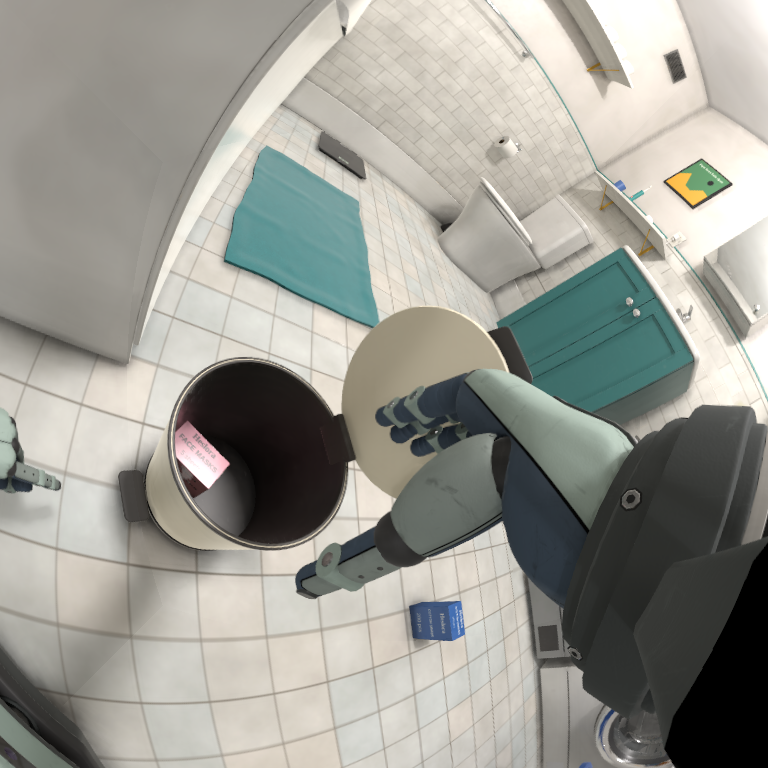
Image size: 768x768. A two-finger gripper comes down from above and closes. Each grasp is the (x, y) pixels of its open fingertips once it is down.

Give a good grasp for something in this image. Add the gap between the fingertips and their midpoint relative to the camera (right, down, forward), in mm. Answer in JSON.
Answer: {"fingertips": [[441, 642], [446, 600]], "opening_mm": 90, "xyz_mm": [118, 462, 516]}

